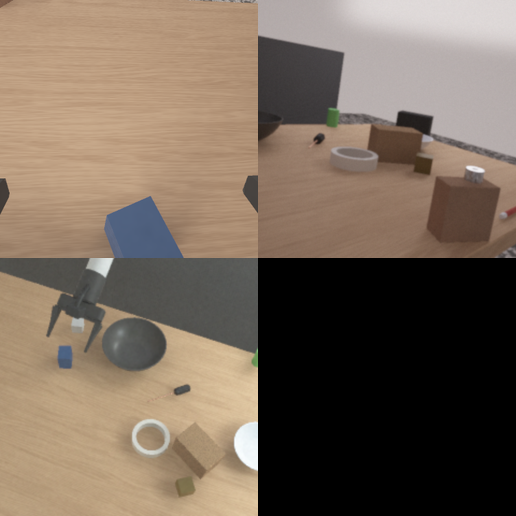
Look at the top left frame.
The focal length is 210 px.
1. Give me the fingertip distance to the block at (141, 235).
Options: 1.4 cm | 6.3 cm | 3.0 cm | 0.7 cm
6.3 cm
